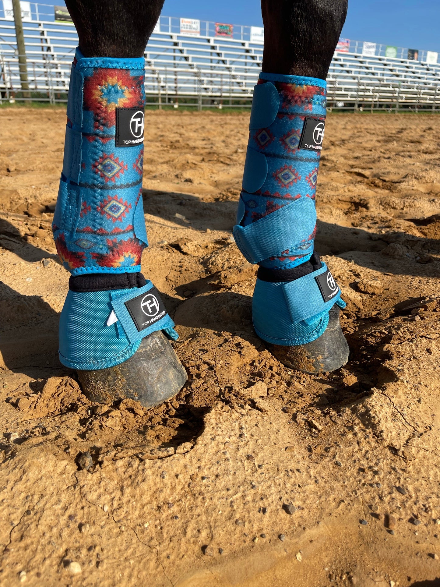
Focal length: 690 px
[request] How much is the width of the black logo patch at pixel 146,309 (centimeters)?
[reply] 4.3 centimeters.
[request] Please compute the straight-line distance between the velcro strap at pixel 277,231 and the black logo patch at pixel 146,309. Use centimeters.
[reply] 18.6 centimeters.
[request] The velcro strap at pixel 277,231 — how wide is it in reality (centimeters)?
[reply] 4.9 centimeters.
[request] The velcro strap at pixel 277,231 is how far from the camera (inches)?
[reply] 32.8 inches.
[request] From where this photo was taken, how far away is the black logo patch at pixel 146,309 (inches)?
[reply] 31.1 inches.
